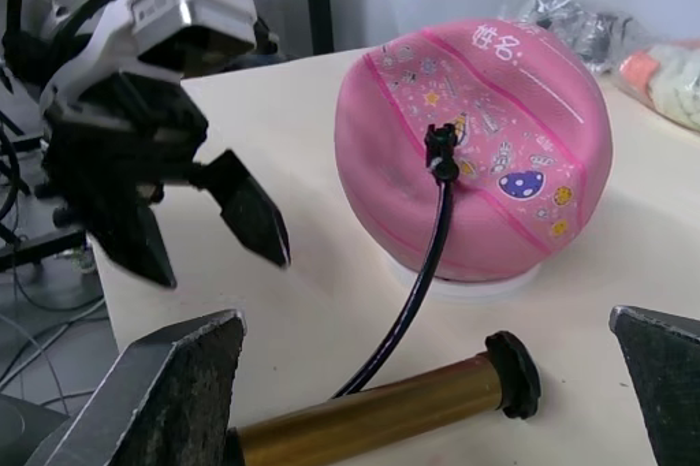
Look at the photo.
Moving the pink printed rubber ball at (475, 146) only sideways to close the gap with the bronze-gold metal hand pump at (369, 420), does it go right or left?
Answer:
left
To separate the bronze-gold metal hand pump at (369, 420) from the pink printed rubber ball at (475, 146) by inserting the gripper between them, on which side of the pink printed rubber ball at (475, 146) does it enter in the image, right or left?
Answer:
left
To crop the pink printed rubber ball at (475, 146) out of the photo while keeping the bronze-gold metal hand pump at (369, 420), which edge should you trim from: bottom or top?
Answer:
top
